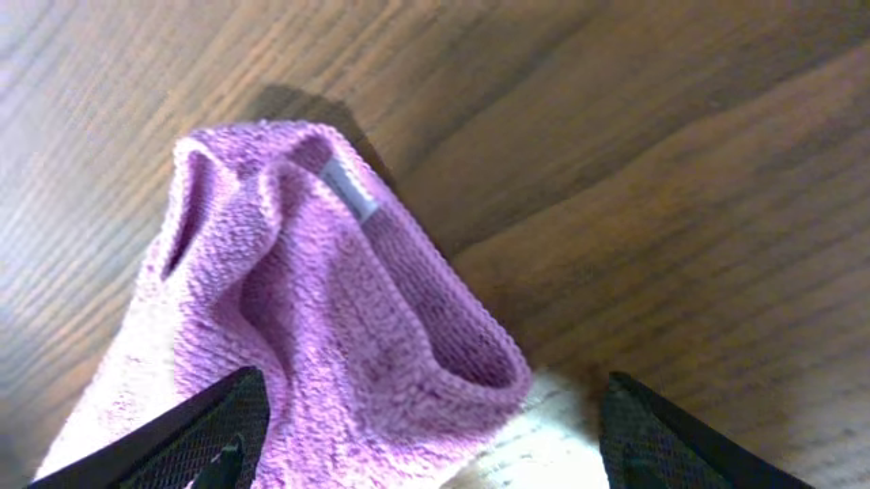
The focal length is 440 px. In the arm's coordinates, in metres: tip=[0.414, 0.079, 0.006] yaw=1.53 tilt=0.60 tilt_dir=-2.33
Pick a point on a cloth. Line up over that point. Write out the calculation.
Cloth: at (340, 313)
Spot straight below the gripper: (430, 404)
Gap right in the image ≈ -0.025 m
Gap up in the image ≈ 0.017 m
Image right, in the arm's axes = (cos(yaw), sin(yaw)) = (cos(1.53), sin(1.53)) = (0.041, 0.999)
Image up, in the arm's axes = (-sin(yaw), cos(yaw)) = (-0.999, 0.041)
Move = gap right × image right + gap up × image up = -0.025 × (0.041, 0.999) + 0.017 × (-0.999, 0.041) = (-0.018, -0.024) m
Target = tip + move = (0.414, 0.079) + (-0.018, -0.024) = (0.396, 0.055) m
Distance to move = √((-0.018)² + (-0.024)²) = 0.030 m
Lined up before the move (within 0.02 m)? 0.030 ≥ 0.02, so no
